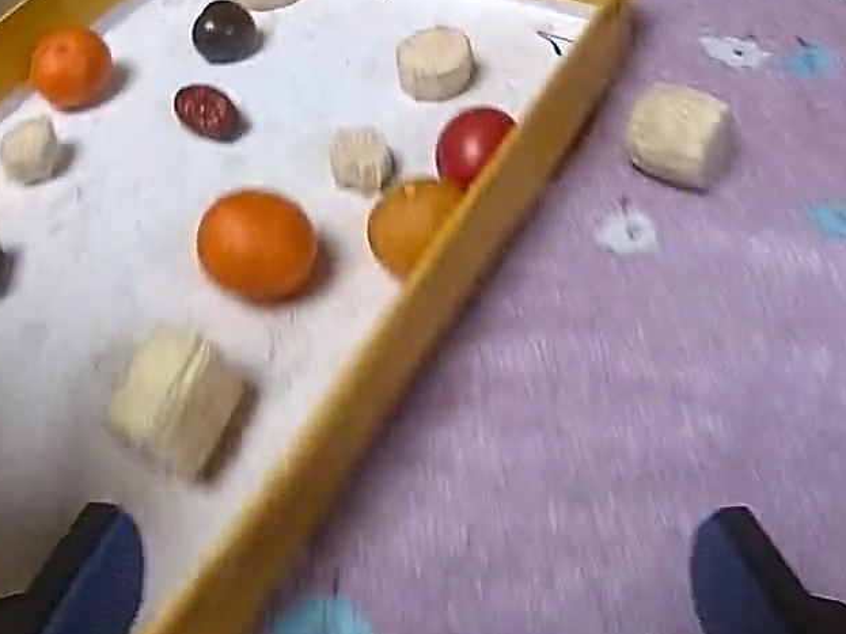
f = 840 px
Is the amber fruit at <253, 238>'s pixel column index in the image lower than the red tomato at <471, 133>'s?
yes
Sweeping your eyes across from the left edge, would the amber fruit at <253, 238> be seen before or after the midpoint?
before
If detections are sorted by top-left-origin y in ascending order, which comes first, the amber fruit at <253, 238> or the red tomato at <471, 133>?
the red tomato
